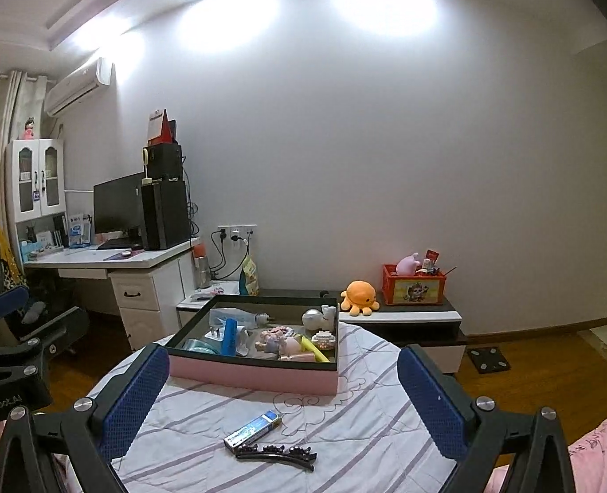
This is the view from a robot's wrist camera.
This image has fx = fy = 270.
The depth of pixel x=227, y=283 is one hundred fifty-eight centimetres.
From pixel x=227, y=283 to pixel x=154, y=213 it is sixty centimetres.
In the depth comparison of pixel x=502, y=158 and pixel x=128, y=131, the closer one is pixel x=502, y=158.
Measured from the camera, pixel x=191, y=301 is one hundred thirty-five centimetres away.
From where the picture was taken, pixel x=203, y=298 is about one hundred thirty-seven centimetres away.
